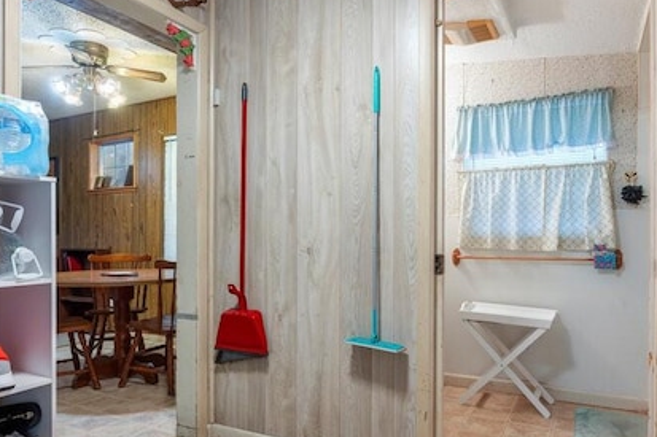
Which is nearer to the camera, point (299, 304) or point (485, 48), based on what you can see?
point (299, 304)

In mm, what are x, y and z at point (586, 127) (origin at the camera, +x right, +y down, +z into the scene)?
(1650, -573, 3082)

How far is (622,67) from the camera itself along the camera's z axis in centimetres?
308

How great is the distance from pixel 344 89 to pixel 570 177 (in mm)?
1791

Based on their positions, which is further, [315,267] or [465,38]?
[465,38]

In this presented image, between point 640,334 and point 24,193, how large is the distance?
132 inches

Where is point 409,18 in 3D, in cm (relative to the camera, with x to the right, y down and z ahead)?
(35, -85, 209)

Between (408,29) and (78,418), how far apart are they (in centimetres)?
277

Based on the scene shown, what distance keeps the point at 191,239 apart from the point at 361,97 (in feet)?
3.62

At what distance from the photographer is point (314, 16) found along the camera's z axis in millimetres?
2289

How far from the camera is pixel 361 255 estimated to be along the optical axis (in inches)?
84.6

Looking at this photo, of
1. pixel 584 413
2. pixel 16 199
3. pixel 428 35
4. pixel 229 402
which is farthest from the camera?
pixel 584 413

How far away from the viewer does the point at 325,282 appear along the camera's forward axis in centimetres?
222

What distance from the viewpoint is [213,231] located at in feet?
8.16

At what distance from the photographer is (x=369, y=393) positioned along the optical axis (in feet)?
6.92

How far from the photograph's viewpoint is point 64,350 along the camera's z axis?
14.4 ft

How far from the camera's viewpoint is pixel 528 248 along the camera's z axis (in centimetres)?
322

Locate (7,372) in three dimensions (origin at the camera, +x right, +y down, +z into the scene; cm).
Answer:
(-91, 44, 134)

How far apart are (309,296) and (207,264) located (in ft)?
1.92

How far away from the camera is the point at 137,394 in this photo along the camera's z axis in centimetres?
322

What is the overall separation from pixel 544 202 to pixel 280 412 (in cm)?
217

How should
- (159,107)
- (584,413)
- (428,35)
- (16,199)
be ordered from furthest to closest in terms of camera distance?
(159,107), (584,413), (428,35), (16,199)
